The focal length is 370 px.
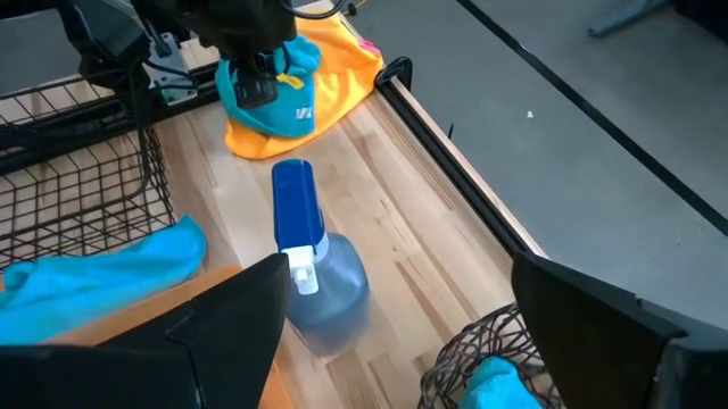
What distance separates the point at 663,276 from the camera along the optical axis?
1419 mm

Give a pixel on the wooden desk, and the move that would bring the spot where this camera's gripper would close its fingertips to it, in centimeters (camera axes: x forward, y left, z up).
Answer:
[391,245], offset (39.4, -1.7, -3.6)

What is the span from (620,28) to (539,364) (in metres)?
2.549

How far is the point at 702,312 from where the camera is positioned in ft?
4.430

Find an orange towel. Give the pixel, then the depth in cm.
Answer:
(330, 74), 65.0 cm

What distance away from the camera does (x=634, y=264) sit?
1445mm

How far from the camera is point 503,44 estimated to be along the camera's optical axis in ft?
6.989

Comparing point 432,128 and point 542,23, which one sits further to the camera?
point 542,23

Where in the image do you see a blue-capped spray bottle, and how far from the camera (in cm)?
[313,273], 20.7 cm

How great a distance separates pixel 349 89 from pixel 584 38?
215.5 centimetres

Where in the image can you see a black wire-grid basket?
(79, 181)

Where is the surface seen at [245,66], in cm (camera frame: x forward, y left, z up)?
(47.2, 16.3, 17.9)

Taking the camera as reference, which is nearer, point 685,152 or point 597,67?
point 685,152

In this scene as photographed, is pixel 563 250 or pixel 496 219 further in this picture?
pixel 563 250

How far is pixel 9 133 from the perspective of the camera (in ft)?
1.732

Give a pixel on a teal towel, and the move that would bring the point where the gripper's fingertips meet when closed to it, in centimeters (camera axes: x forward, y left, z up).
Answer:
[281, 115], offset (46.2, 15.0, 15.9)

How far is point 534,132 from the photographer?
1791 millimetres

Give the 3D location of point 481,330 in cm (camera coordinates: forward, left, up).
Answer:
(35.0, -10.4, -11.8)

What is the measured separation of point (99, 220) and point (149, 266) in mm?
126

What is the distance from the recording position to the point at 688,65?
204.1cm

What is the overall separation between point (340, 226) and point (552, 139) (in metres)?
1.587

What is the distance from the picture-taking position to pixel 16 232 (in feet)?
1.502
